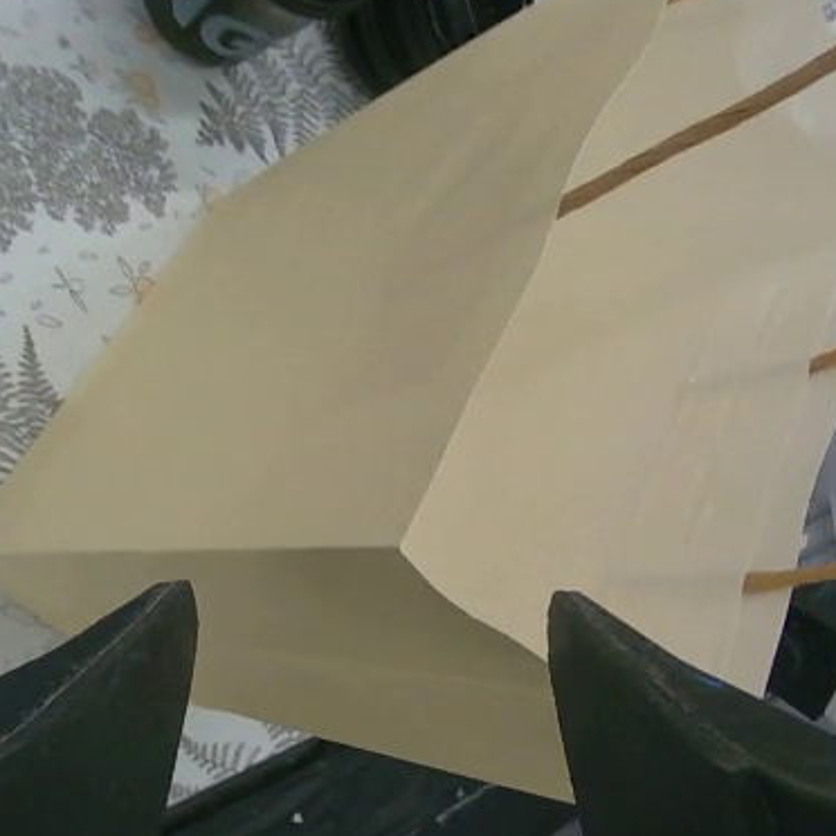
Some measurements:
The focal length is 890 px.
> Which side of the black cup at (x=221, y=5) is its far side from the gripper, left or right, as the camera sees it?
left
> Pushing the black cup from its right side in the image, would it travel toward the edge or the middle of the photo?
the edge
